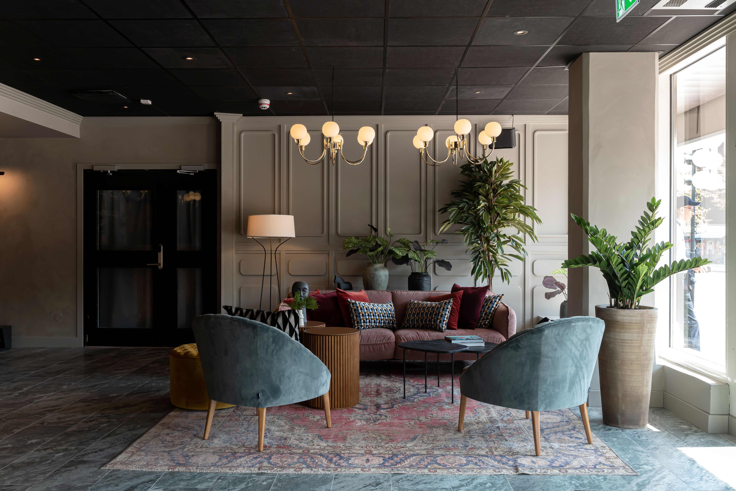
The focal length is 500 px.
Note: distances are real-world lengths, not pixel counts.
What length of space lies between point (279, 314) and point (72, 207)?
4195mm

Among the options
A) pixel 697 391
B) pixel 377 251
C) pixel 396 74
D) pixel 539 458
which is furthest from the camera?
pixel 377 251

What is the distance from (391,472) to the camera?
8.54ft

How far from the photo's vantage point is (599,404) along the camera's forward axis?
381 cm

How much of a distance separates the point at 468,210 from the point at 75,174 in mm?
4907

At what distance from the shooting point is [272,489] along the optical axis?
242 centimetres

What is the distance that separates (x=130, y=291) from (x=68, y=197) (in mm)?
1402

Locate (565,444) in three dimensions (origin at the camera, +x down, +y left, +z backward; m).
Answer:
(1.19, -1.18, -2.96)

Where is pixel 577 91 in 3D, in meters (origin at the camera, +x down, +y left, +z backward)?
(-1.27, -1.72, -4.09)

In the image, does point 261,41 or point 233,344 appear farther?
point 261,41

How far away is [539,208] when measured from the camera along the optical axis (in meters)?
6.13

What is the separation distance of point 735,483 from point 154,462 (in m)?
3.02

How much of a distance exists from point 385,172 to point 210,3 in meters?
3.35

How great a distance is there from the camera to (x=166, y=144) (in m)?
6.29

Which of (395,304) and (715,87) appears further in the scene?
(395,304)

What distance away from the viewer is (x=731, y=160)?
3.23 m

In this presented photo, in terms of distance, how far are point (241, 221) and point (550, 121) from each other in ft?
13.2

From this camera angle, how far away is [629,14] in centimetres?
327

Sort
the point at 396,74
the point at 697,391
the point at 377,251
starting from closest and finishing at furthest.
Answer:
the point at 697,391, the point at 396,74, the point at 377,251

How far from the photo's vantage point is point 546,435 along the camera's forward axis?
310cm

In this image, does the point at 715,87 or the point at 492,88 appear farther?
the point at 492,88

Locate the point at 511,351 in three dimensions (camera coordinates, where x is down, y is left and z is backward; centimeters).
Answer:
(59, -80, -277)

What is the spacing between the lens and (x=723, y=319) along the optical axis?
3.39m
